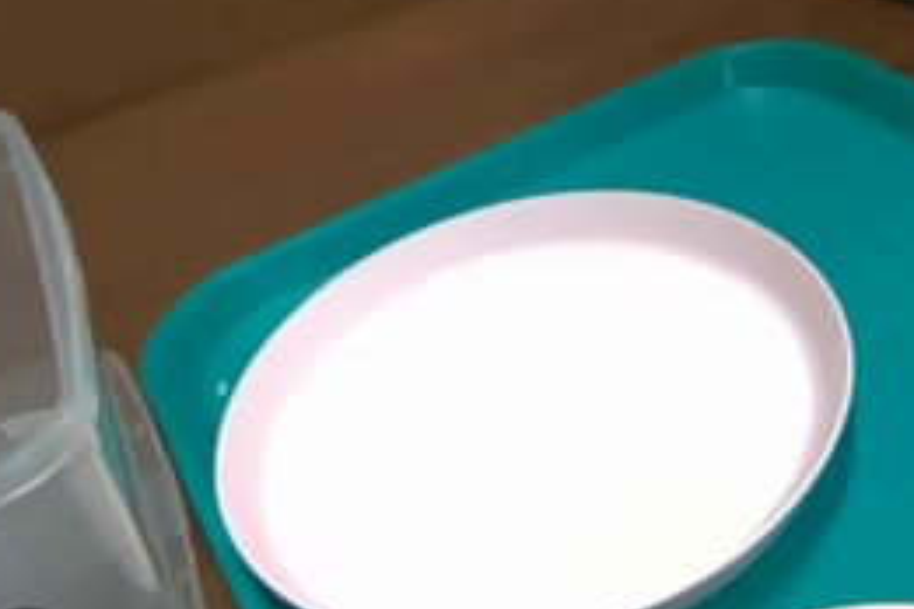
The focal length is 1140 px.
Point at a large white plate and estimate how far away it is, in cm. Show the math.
Pixel: (541, 407)
Edge pixels: (220, 506), (849, 349)
Size in pixels = √((849 - 220)² + (506 - 349)²) = 648 px
True size ≈ 18.3 cm
Depth = focal length × true size / size in pixels = 1140 × 18.3 / 648 = 32.2 cm
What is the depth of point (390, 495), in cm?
32.7
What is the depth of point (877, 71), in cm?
46.1
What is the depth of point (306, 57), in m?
0.60
